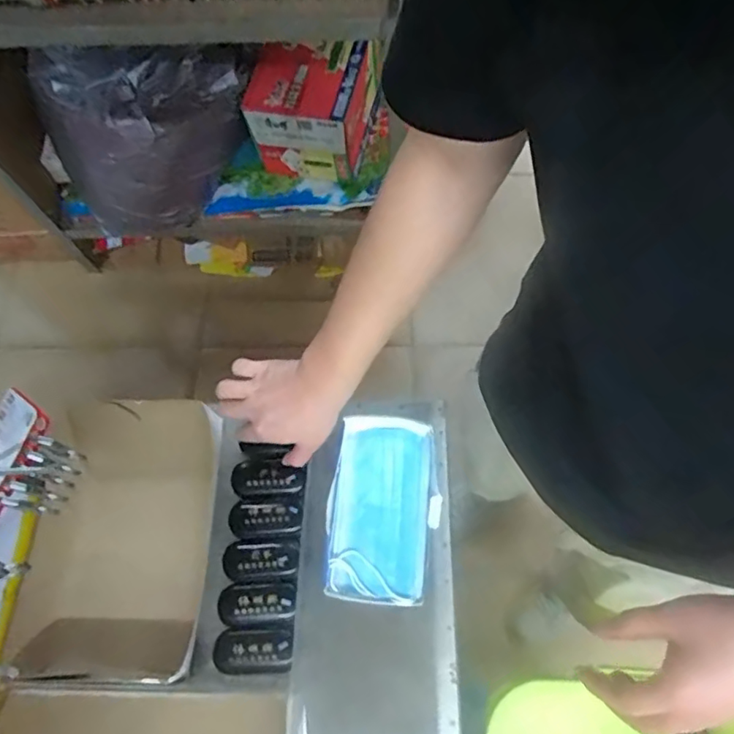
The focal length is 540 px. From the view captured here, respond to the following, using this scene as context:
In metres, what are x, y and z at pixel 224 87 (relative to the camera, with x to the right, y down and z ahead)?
(-0.339, -0.670, 1.356)

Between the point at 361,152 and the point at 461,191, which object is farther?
the point at 361,152

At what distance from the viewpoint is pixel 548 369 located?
503 mm

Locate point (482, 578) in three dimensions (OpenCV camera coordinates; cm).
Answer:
(29.2, 53.2, 133.3)

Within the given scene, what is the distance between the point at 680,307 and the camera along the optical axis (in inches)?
17.50

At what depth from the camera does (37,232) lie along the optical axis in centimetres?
159.5

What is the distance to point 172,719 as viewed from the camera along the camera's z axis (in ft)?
1.848

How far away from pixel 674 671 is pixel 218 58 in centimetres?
145.5

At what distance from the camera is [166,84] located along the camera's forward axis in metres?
1.286

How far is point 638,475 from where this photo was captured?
0.481m

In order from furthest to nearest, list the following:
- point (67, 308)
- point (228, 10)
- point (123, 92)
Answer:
1. point (67, 308)
2. point (123, 92)
3. point (228, 10)

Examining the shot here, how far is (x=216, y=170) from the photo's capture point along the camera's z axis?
145.6 centimetres

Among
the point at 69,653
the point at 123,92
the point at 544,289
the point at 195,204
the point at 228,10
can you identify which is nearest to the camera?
the point at 544,289

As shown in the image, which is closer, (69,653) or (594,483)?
(594,483)

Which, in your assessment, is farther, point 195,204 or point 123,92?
point 195,204

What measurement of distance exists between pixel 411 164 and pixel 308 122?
107.2 cm

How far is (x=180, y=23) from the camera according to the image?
0.963 m

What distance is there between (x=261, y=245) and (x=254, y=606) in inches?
47.02

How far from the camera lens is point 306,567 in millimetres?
569

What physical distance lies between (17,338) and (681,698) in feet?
6.075

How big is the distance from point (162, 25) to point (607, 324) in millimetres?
932

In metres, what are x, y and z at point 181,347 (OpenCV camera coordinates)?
(-0.529, -0.054, 1.588)

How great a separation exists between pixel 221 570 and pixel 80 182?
1.285 meters
